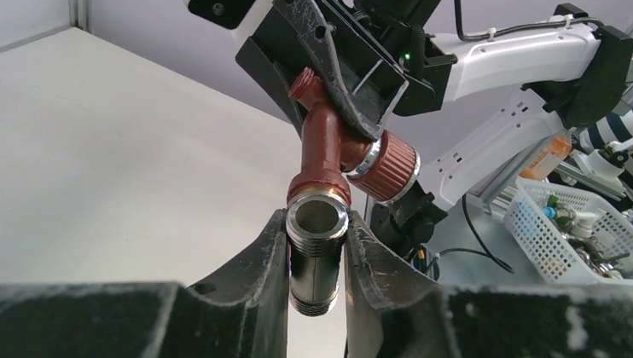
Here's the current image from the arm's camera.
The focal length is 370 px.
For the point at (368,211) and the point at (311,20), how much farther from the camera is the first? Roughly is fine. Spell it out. Four hundred eighty-nine millimetres
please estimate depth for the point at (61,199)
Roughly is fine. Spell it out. Four hundred eighty-four millimetres
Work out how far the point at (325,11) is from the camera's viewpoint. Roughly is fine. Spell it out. Two hundred twenty-eight millimetres
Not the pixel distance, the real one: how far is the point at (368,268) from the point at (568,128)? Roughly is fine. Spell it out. Four hundred eighty-one millimetres
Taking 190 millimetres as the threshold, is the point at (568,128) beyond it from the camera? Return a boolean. True
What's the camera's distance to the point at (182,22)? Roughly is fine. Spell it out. Seven hundred ninety-three millimetres
